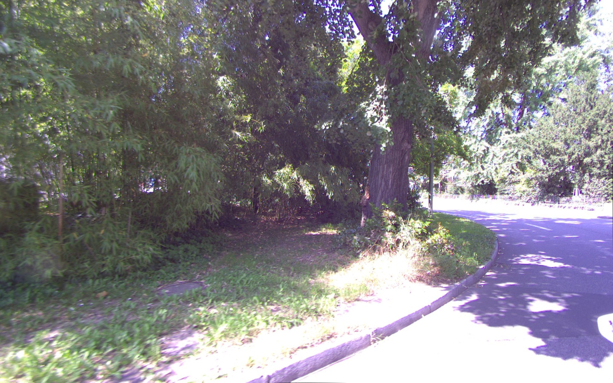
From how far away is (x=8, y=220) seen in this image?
357 centimetres

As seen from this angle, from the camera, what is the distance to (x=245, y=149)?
1009 centimetres

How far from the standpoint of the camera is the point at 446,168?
1910 inches

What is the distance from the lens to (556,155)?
87.5ft

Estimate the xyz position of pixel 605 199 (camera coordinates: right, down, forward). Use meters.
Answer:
(23.91, 0.39, 25.33)

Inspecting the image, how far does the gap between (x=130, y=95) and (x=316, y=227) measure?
238 inches

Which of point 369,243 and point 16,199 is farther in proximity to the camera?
point 369,243

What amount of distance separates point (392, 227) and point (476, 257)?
2138 millimetres

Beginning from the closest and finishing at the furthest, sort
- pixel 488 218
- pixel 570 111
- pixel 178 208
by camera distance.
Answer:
pixel 178 208, pixel 488 218, pixel 570 111

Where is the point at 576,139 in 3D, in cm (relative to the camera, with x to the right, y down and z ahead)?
(2214, -430, 2599)

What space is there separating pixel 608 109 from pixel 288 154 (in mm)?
28505

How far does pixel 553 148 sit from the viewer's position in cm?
2674

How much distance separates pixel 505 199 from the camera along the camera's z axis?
114ft

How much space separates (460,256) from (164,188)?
549 cm

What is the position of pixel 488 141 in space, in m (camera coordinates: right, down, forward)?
(22.06, -6.21, 38.49)

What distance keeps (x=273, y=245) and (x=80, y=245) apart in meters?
3.27

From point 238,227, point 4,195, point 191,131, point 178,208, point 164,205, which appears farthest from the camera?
point 238,227

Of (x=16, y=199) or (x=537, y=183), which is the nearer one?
(x=16, y=199)

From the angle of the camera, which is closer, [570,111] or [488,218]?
[488,218]

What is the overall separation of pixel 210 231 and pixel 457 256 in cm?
527

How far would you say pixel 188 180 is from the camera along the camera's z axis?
497 cm

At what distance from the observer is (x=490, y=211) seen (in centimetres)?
2157

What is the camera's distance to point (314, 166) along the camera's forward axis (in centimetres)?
915
